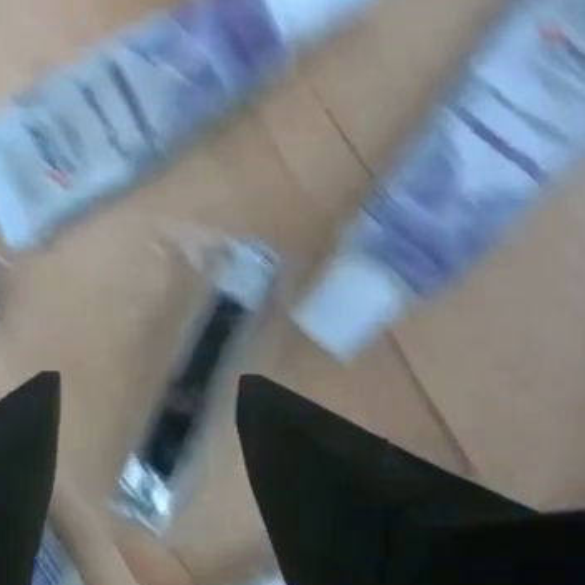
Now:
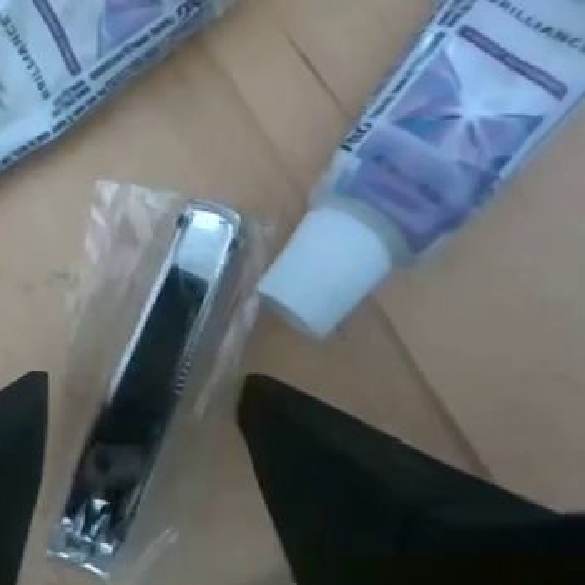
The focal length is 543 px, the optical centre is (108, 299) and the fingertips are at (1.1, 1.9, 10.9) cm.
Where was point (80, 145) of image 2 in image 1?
[145, 187]
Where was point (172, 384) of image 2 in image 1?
[211, 386]
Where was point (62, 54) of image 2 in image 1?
[136, 120]
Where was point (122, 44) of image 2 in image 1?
[187, 115]
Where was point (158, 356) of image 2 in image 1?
[201, 366]
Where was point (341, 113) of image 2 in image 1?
[363, 170]
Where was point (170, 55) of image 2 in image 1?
[225, 121]
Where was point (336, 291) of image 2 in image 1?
[354, 324]
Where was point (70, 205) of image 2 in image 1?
[135, 236]
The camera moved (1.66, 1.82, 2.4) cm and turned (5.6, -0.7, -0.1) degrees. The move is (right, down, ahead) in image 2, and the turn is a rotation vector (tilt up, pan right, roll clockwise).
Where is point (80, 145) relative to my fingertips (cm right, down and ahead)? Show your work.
Same point in image 1: (145, 187)
Lens distortion: small
Corrected for the turn = (145, 187) rotated by (-5.6, 0.7, 0.1) degrees = (151, 241)
Shift in y = 241 - 145 = 96 px
Pixels from centre = 241 - 299 = -58 px
Depth = (focal length · move down - pixels from centre · move ahead) / shift = (543 · 1.82 - (-58) · 2.4) / 96 = (988.26 - (-139.2)) / 96 = 1127.46 / 96 = 11.7 cm
Right of the camera = (x - centre x) · depth / focal length = (80 - 108) · 11.7 / 543 = -0.6 cm
Down from the camera = (y - centre y) · depth / focal length = (145 - 299) · 11.7 / 543 = -3.3 cm
Offset = (right, down, depth) - fingertips = (-0.6, -3.3, 11.7) - (1.1, 1.9, 10.9) = (-1.7, -5.2, 0.8) cm
Would closing now pinch that exact spot? no
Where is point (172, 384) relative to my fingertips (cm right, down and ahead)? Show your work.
Same point in image 1: (211, 386)
Lens distortion: small
Corrected for the turn = (211, 386) rotated by (-5.6, 0.7, 0.1) degrees = (220, 442)
Shift in y = 442 - 384 = 58 px
Pixels from centre = 442 - 299 = 143 px
Depth = (focal length · move down - pixels from centre · move ahead) / shift = (543 · 1.82 - 143 · 2.4) / 58 = (988.26 - 343.2) / 58 = 645.06 / 58 = 11.1 cm
Right of the camera = (x - centre x) · depth / focal length = (172 - 108) · 11.1 / 543 = 1.3 cm
Down from the camera = (y - centre y) · depth / focal length = (384 - 299) · 11.1 / 543 = 1.7 cm
Offset = (right, down, depth) - fingertips = (1.3, 1.7, 11.1) - (1.1, 1.9, 10.9) = (0.2, -0.2, 0.2) cm
Would closing now pinch that exact spot? yes
